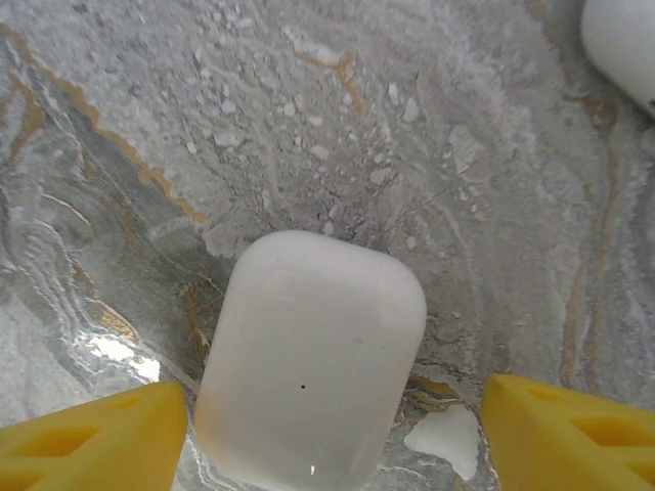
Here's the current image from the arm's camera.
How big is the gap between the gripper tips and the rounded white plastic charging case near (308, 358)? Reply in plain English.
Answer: The rounded white plastic charging case near (308, 358) lies roughly 1.8cm from the fingertips.
